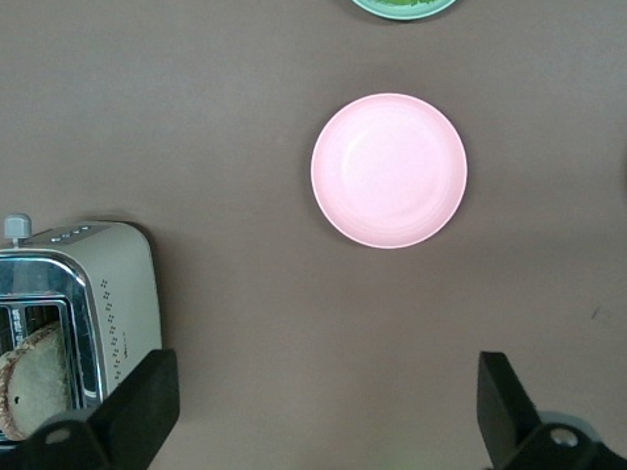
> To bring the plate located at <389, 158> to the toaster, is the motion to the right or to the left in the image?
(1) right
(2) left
(2) left
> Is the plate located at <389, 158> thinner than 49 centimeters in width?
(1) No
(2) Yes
(2) Yes
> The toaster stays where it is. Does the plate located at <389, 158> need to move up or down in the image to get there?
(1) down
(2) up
(1) down
